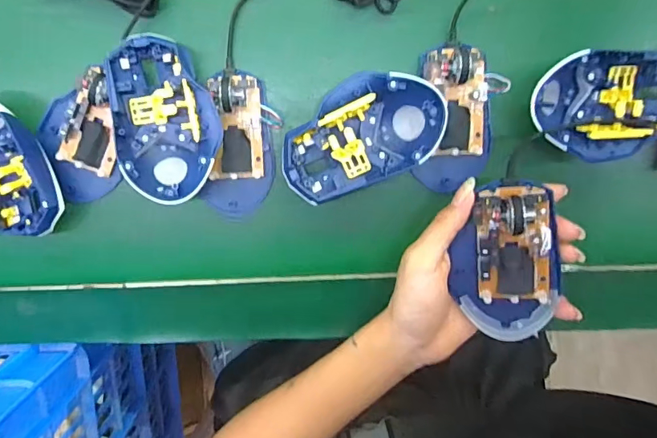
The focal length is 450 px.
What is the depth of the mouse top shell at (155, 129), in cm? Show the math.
Opposite edges: (152, 34), (178, 205)
Actual size ~ 13.0 cm
Size in pixels = sqrt((178 - 152)**2 + (205 - 34)**2) = 173 px
Depth = focal length * actual size / size in pixels = 450 * 13.0 / 173 = 33.8 cm
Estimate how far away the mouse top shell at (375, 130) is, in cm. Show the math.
Opposite edges: (281, 169), (447, 102)
Actual size ~ 13.3 cm
Size in pixels = sqrt((447 - 281)**2 + (169 - 102)**2) = 179 px
Depth = focal length * actual size / size in pixels = 450 * 13.3 / 179 = 33.4 cm
